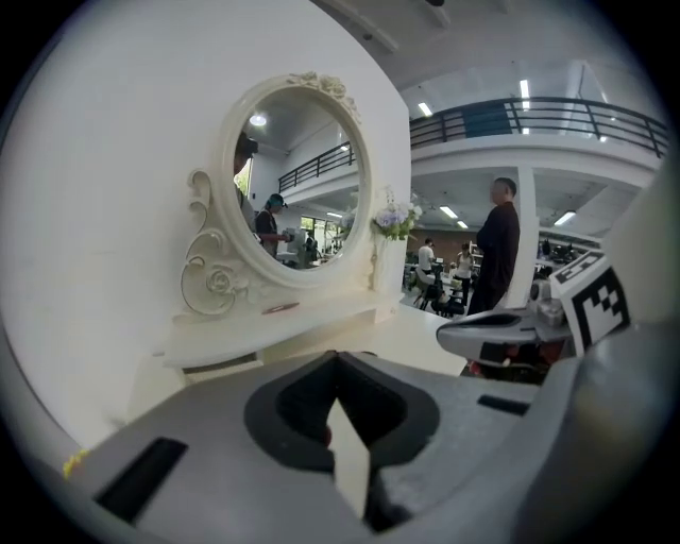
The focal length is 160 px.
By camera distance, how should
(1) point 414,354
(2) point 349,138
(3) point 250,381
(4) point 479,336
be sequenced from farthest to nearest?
(2) point 349,138, (1) point 414,354, (4) point 479,336, (3) point 250,381

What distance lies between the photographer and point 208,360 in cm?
19.6

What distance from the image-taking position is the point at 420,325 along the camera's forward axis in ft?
1.807

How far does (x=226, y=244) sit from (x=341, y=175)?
13.268 ft

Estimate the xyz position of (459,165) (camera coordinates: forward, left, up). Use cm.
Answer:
(184.5, -186.5, 165.8)

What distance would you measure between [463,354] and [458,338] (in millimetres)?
17

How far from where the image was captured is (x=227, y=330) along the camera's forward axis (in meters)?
0.282

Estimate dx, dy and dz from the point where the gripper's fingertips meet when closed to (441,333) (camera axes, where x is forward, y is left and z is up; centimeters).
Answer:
(3.8, -10.2, -1.1)

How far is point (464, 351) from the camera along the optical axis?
0.401ft

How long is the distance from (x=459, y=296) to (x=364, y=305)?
110.42 inches

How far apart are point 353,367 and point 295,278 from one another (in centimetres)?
36.1

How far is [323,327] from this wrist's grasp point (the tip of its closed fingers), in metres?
0.423

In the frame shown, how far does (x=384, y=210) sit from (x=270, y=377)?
0.578 meters

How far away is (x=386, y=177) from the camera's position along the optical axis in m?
0.623

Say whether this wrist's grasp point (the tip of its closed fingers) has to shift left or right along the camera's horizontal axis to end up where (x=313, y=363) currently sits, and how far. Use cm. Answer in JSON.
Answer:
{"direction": "left", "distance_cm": 2.2}

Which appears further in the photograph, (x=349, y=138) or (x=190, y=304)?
(x=349, y=138)

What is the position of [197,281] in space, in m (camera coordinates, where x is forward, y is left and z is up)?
(0.267, 0.289, -0.017)

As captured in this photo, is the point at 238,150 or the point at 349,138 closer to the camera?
the point at 238,150

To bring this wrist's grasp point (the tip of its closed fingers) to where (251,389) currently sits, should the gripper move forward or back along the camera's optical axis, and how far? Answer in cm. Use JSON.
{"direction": "back", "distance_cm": 5.7}

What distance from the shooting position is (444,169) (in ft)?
6.734

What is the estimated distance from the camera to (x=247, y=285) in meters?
0.348

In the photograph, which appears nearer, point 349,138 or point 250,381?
point 250,381

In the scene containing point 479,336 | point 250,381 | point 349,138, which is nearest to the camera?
point 250,381

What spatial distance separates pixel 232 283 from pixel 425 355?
0.520 metres

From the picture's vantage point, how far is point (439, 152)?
197.7cm

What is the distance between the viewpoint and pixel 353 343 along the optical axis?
1.426 ft

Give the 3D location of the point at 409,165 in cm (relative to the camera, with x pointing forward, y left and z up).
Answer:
(81.1, -42.8, 64.6)
